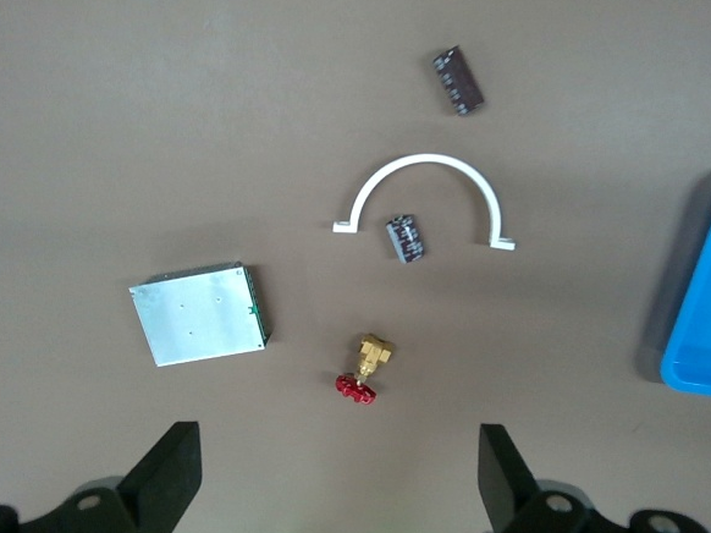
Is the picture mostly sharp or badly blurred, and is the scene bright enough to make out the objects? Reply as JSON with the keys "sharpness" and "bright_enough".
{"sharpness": "mostly sharp", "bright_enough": true}
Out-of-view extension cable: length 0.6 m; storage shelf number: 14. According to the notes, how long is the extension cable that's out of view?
The extension cable is 0.6 m long.
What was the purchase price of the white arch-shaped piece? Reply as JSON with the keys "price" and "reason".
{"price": null, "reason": "The photo can't show what the piece cost, so I can't tell."}
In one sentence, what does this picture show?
A plain grey-brown surface holds a silver metal box, a white arch-shaped bracket, two dark cylindrical parts, and a brass fitting with a red knob, with part of a blue container at the right and black gripper fingers at the bottom.
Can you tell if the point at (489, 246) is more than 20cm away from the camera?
yes
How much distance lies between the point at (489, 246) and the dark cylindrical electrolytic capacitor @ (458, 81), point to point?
18.2cm
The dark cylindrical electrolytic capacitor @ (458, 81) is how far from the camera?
46.5cm
